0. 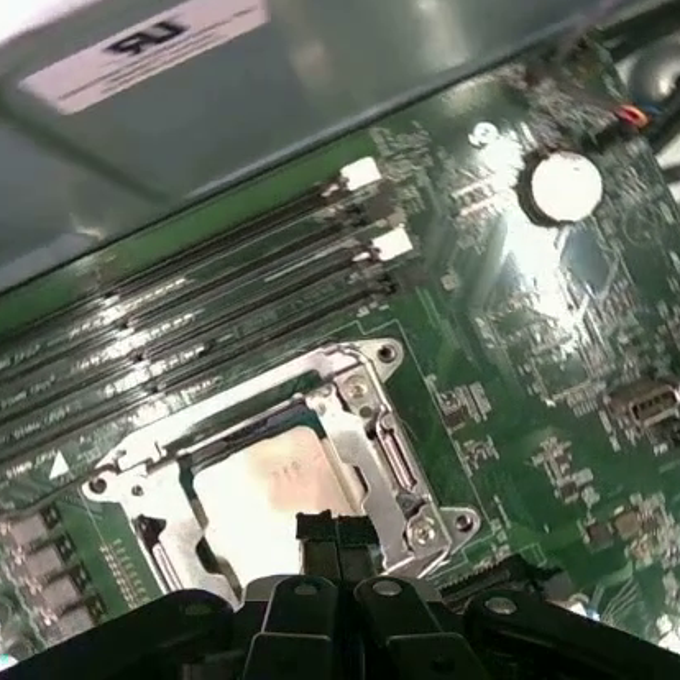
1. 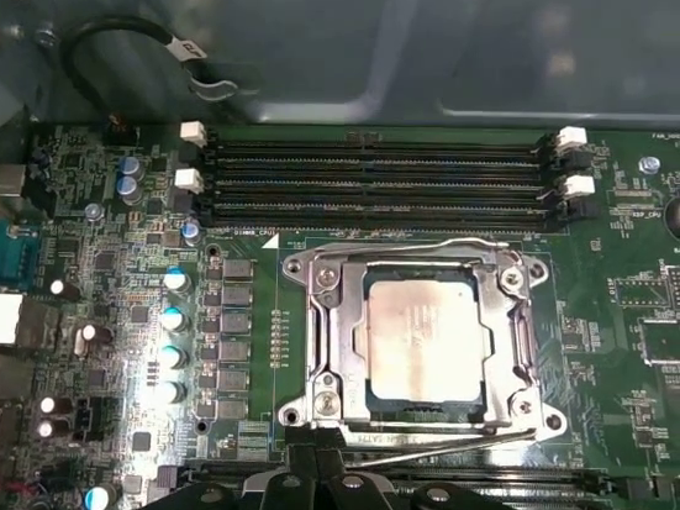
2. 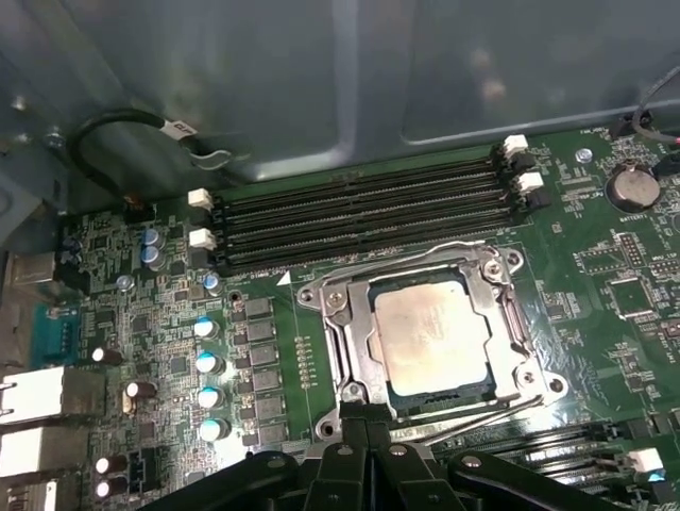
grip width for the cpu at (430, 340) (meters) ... 0.045
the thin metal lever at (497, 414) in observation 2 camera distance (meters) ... 0.167
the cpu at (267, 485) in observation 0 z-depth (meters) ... 0.187
